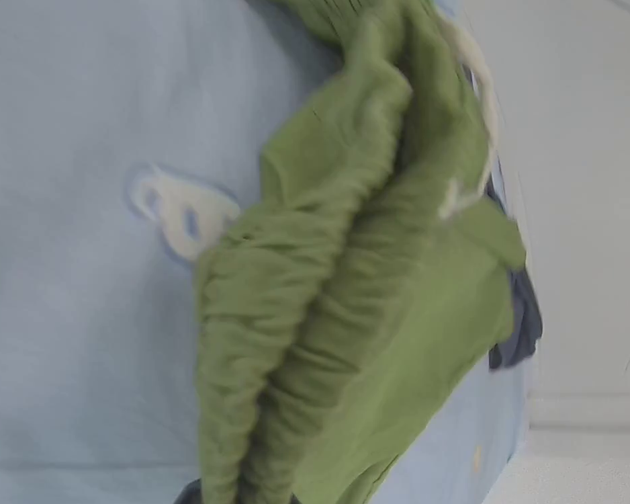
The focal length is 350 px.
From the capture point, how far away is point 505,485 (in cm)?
52.0

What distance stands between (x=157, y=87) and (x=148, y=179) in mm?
43

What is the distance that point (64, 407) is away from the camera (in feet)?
0.253

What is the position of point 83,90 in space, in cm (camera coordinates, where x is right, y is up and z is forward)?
(-7.7, 6.0, 10.1)

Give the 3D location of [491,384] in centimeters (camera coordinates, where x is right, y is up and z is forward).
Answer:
(26.9, -18.6, 48.2)

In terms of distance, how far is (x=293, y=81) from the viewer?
20.3 centimetres

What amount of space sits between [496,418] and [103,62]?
2.059ft

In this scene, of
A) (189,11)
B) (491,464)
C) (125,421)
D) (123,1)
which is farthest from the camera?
(491,464)

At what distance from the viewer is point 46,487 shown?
6.6 cm

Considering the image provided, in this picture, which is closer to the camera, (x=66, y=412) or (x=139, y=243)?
(x=66, y=412)

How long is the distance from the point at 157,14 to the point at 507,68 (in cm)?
110.1

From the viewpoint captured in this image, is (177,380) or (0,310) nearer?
(0,310)

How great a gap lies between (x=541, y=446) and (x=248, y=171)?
2.861 feet

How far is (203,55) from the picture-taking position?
150 mm

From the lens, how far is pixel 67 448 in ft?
0.243

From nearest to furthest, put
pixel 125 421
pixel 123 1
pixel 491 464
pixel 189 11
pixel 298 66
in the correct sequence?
pixel 125 421
pixel 123 1
pixel 189 11
pixel 298 66
pixel 491 464

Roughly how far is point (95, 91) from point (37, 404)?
10.8cm

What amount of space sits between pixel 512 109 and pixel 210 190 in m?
1.035

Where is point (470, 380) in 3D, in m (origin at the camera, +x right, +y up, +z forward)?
(0.191, -0.145, 0.394)

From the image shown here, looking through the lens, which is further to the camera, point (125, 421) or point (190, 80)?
point (190, 80)

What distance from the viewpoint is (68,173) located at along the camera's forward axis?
0.304 feet

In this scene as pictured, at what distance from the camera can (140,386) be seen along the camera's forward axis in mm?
97

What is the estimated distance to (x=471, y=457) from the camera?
1.250 ft
